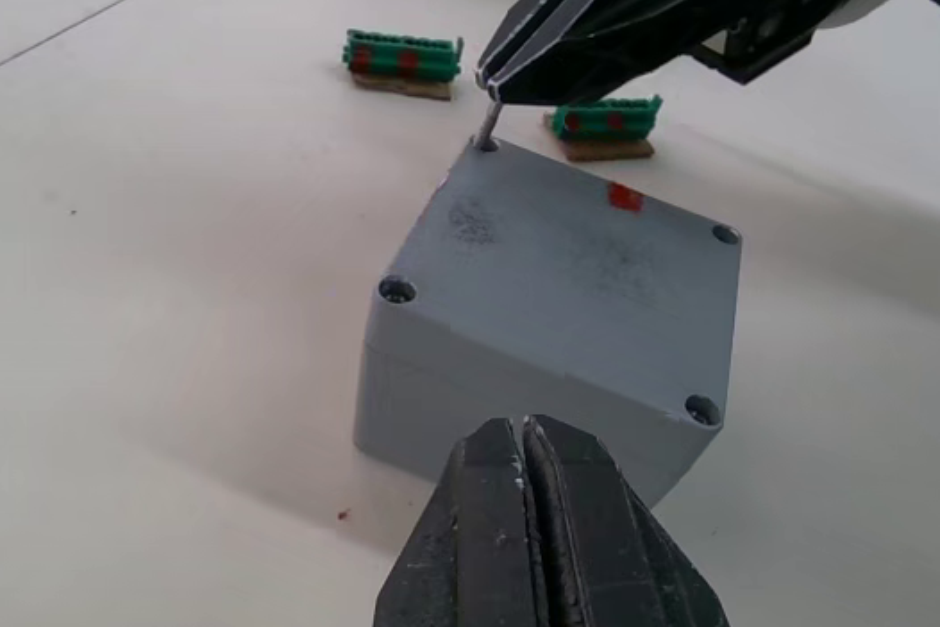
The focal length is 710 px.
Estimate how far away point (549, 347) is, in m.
0.13
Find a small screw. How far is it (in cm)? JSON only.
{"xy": [485, 136], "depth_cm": 15.6}
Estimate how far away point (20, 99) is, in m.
0.22
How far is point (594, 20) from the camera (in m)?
0.14
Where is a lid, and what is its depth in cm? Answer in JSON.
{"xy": [583, 270], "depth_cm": 14.7}
